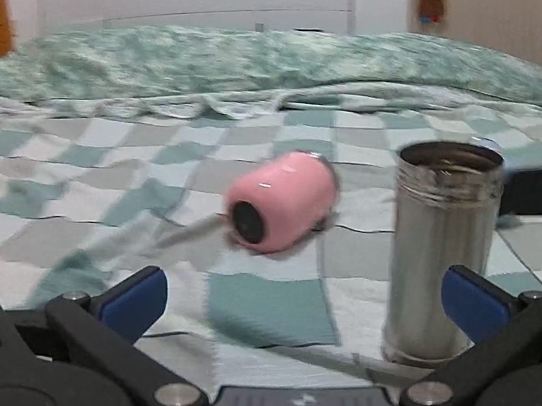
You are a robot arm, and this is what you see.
Q1. Sweeping a sheet leftward across the whole view, which ends up covered first: the steel cup at (441,252) or the pink cup at (282,203)?
A. the steel cup
B. the pink cup
A1. A

Q2. To move the steel cup at (441,252) onto the spot of the pink cup at (282,203) by the shortest path, which way does it go in the image, left or right?
A. right
B. left
A2. B

Q3. For an observer way out past the steel cup at (441,252) and the pink cup at (282,203), facing the camera, which would be the foreground object, the steel cup at (441,252) or the pink cup at (282,203)?
A. the steel cup
B. the pink cup
A3. B

